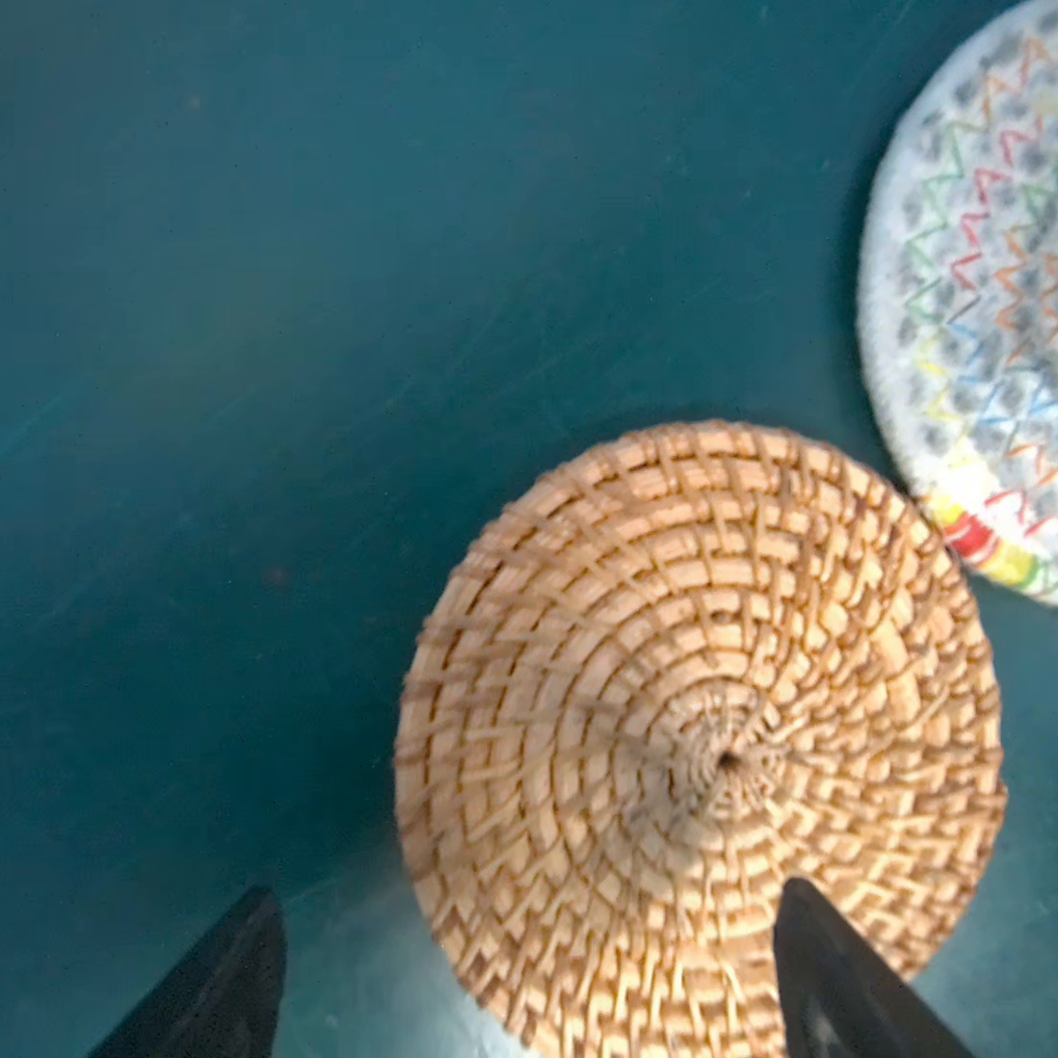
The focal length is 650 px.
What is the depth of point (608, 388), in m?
0.108
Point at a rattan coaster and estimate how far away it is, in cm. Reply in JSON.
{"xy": [702, 699], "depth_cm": 10.9}
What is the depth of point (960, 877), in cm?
11.5
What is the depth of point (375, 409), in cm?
10.4
